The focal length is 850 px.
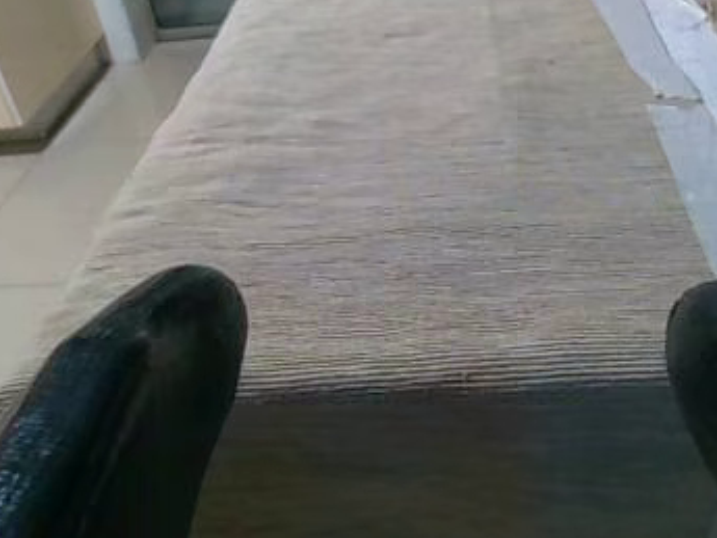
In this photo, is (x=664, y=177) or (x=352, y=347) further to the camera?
(x=664, y=177)

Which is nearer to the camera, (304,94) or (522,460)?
(522,460)

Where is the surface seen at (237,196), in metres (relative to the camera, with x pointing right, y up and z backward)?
(-0.038, 0.023, -0.267)

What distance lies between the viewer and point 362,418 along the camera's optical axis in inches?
7.86

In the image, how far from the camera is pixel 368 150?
28.1 centimetres

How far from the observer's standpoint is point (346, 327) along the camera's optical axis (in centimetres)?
21.1

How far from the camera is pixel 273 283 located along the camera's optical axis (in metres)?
0.229

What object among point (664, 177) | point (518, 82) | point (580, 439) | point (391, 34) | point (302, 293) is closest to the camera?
point (580, 439)

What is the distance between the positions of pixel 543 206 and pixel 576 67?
96 mm

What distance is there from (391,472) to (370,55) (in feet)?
0.642

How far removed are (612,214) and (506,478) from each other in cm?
8.0

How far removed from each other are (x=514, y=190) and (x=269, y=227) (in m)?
0.075

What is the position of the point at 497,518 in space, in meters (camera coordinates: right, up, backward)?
(0.037, -0.066, -0.222)

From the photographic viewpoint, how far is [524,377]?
193mm

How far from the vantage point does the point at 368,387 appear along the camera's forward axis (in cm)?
19.6

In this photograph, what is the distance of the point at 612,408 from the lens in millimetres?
193

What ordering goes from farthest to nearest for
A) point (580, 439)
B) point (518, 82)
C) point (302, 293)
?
point (518, 82) > point (302, 293) > point (580, 439)

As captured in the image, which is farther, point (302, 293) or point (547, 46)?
point (547, 46)

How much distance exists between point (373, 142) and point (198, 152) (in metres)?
0.062

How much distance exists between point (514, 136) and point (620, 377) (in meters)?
0.111

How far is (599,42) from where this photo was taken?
32.9 centimetres

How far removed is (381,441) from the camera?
205mm

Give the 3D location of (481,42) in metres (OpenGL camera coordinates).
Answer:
(0.052, 0.095, -0.343)
